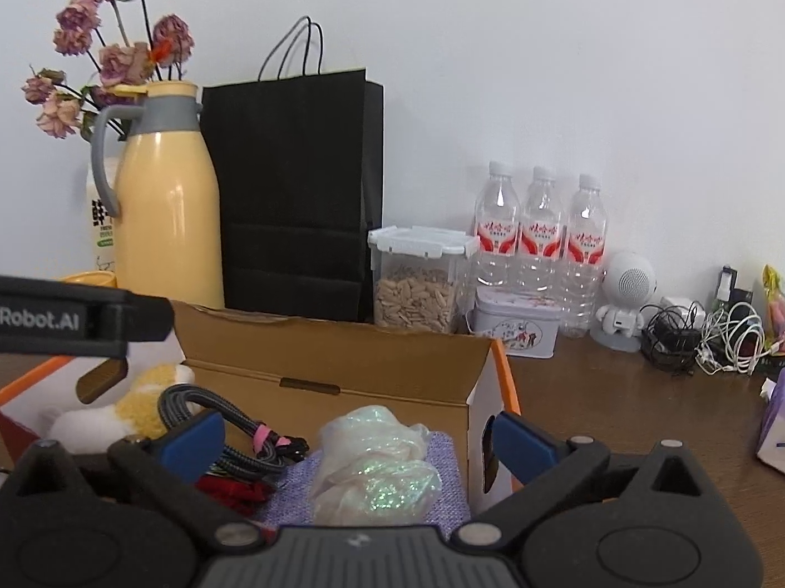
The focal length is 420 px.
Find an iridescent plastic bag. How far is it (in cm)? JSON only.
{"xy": [376, 477], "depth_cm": 16.8}
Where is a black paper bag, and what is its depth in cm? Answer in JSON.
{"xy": [296, 149], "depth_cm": 48.7}
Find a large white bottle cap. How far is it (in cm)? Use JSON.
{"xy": [499, 169], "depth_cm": 50.3}
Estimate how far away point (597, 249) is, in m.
0.478
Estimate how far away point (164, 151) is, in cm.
39.7
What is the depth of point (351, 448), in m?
0.178
